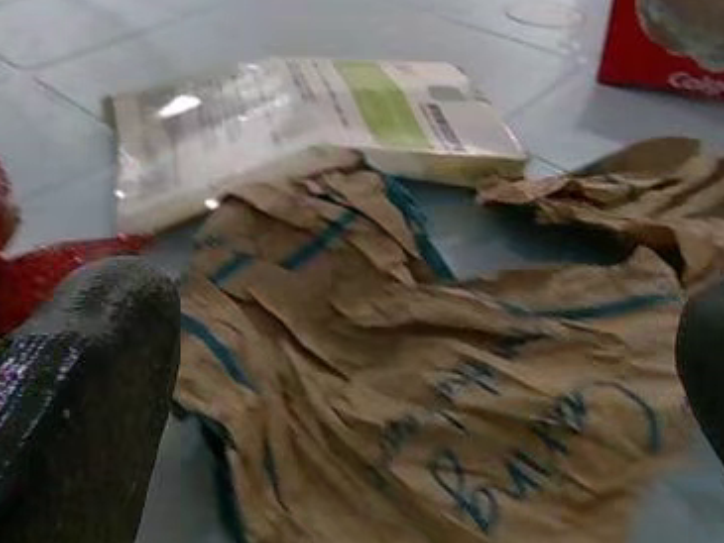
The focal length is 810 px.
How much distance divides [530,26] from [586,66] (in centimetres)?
6.5

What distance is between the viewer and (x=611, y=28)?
379 mm

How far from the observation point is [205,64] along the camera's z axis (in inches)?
16.02

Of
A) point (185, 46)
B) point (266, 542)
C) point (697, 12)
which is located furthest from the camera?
point (185, 46)

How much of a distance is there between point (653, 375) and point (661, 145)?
0.542 ft

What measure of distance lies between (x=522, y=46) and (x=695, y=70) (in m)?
0.099

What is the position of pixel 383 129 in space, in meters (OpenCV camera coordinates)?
(0.008, -0.052, 0.292)

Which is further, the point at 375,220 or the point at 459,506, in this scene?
the point at 375,220

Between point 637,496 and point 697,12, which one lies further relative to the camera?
point 697,12

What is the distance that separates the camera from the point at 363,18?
470 mm

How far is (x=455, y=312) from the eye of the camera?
184mm

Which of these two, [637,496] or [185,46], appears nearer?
[637,496]

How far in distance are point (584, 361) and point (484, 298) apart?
0.030 m

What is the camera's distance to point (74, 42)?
16.88 inches

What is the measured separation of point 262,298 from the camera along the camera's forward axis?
192 millimetres

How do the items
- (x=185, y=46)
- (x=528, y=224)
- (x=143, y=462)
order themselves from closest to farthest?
(x=143, y=462) → (x=528, y=224) → (x=185, y=46)

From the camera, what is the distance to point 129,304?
0.286ft

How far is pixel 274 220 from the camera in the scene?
20.6cm

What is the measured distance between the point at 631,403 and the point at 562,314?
31 mm

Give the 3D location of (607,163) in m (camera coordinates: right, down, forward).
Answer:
(0.091, -0.040, 0.294)

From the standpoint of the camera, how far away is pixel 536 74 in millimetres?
398

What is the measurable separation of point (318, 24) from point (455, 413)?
0.343 metres

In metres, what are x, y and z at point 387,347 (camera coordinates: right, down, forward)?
(0.006, 0.017, 0.183)
